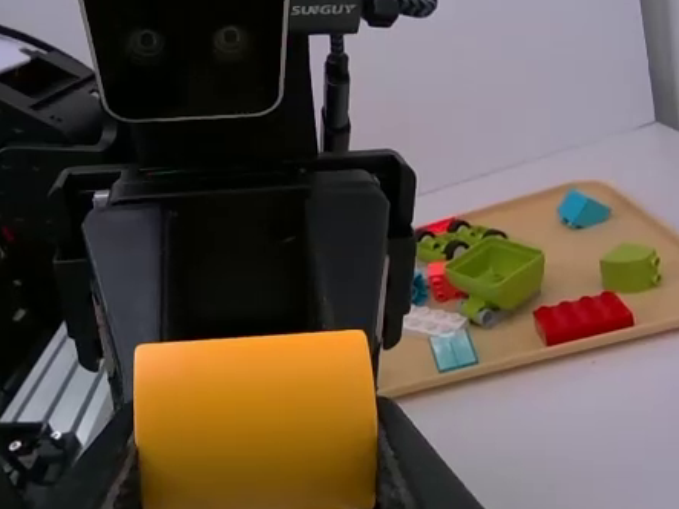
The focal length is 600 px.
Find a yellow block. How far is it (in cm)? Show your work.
Position in the image: (253, 428)
Opposite edges: (135, 438), (375, 422)
Size in the image = √((375 - 135)² + (438 - 422)²) = 241 px
Physical size ≈ 3.1 cm
Distance from the camera = focal length × physical size / size in the image = 600 × 3.1 / 241 = 7.7 cm
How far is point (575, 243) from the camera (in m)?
0.583
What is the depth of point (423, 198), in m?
0.802
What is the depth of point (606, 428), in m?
0.389
